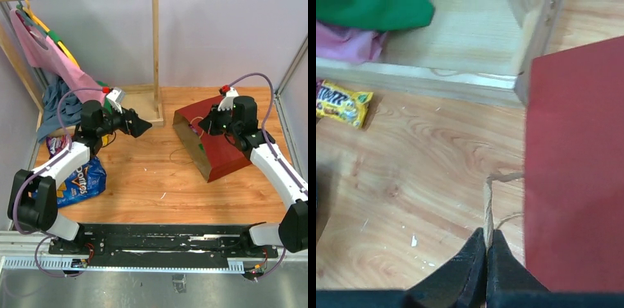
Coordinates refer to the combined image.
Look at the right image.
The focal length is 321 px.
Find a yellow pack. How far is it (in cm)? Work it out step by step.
Location: (343, 102)
Opposite edges: (338, 120), (346, 89)
Span in the image = √((346 - 338)² + (120 - 89)²) = 32 px
Physical span ≈ 5.2 cm
Distance = focal length · physical span / span in the image = 321 · 5.2 / 32 = 52.2 cm
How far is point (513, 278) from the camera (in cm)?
8.7
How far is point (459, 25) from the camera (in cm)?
47.6
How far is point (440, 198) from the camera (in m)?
0.427
